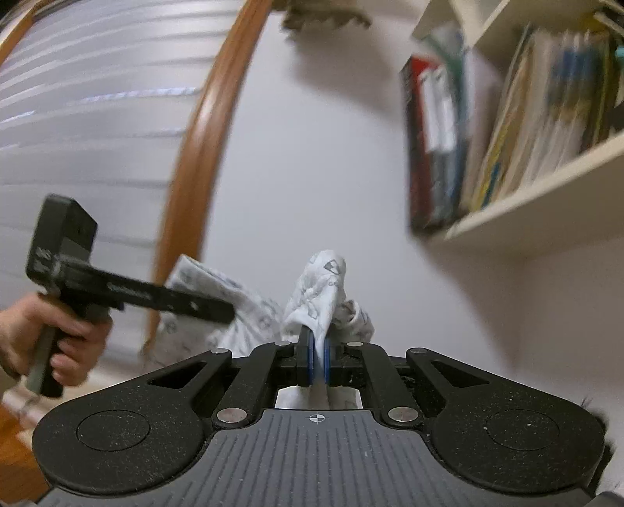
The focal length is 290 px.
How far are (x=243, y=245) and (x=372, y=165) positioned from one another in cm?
24.9

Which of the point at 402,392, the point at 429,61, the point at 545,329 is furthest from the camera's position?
the point at 429,61

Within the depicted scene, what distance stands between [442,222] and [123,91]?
79.4 cm

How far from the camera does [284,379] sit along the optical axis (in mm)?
91

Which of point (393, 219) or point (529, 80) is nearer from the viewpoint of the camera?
point (529, 80)

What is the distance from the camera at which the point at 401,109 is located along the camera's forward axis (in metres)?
0.506

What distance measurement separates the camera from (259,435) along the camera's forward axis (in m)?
0.050

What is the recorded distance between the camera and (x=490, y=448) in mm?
41

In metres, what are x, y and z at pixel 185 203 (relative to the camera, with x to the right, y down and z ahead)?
(-0.203, -0.085, 0.416)

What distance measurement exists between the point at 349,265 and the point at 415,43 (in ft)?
1.945

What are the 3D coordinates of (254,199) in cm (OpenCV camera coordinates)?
(-9.8, -9.1, 44.1)

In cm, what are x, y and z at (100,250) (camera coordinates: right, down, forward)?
(-42.4, -1.5, 45.7)

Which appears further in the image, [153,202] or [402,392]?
[153,202]

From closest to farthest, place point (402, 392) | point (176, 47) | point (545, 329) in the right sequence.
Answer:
point (402, 392), point (545, 329), point (176, 47)

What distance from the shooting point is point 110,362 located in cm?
42.3

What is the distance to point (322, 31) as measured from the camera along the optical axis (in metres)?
0.533

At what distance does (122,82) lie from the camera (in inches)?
21.59

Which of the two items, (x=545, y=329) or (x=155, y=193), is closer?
(x=545, y=329)

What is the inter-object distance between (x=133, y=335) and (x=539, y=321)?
2.409 ft

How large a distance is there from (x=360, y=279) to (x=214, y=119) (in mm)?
371

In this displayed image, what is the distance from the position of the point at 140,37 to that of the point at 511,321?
4.026 feet

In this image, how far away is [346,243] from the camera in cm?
44.5

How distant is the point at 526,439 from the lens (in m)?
0.039
